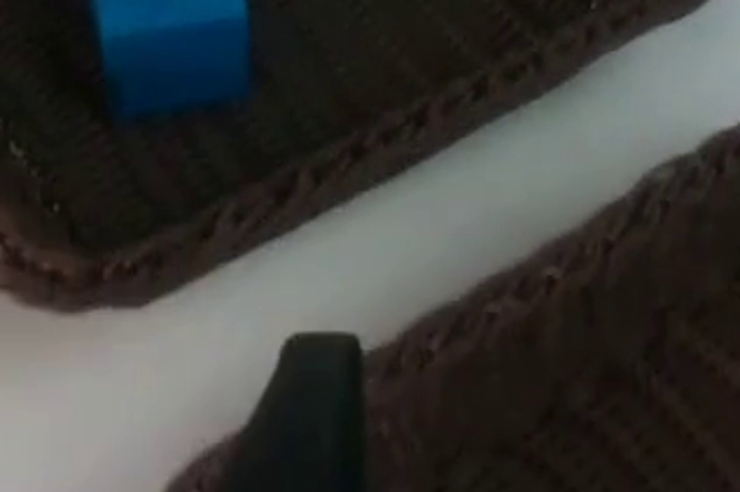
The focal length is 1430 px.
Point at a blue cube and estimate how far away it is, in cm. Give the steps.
Pixel: (164, 8)
Endpoints: (95, 24), (247, 2)
Size in the image = √((247 - 95)² + (24 - 2)²) = 154 px
Physical size ≈ 5.0 cm
Distance = focal length · physical size / size in the image = 1430 · 5.0 / 154 = 46.4 cm
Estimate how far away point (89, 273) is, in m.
0.408
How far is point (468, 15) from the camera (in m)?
0.551
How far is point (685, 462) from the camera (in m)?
0.453
